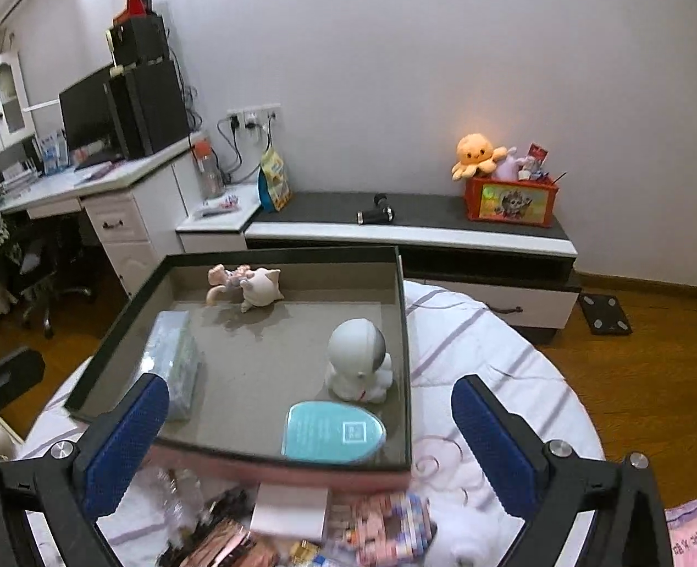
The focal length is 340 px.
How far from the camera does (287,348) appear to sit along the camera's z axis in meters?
0.322

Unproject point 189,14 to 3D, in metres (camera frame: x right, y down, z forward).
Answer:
(-0.622, -1.135, 0.968)

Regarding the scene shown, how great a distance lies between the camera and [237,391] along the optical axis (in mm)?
283

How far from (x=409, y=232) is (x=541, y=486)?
41.84 inches

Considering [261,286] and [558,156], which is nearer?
[261,286]

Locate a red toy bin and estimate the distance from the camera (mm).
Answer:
[510, 202], 1064 mm

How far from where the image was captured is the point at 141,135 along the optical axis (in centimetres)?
101.1

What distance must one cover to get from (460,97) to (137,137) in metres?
1.225

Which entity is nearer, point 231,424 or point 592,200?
point 231,424

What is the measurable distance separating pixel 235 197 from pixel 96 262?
1.442 m

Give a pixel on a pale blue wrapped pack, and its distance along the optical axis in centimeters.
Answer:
(175, 345), 25.0 centimeters

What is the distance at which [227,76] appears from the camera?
3.765 ft

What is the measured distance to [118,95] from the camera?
898 mm

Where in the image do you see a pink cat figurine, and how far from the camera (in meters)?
(254, 284), 0.341 meters

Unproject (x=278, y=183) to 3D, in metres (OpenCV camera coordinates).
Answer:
(-0.270, -0.393, 1.273)

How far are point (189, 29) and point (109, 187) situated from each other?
0.772 m

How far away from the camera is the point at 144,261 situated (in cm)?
112.7

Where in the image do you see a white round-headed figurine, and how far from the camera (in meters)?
(359, 356), 0.233 meters

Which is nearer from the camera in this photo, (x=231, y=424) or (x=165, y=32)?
(x=231, y=424)

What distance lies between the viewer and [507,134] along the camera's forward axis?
3.674ft

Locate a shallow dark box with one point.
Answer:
(400, 345)

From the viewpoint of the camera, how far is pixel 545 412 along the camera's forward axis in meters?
0.242

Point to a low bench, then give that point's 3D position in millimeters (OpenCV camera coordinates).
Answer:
(403, 224), at (188, -199, 1135)
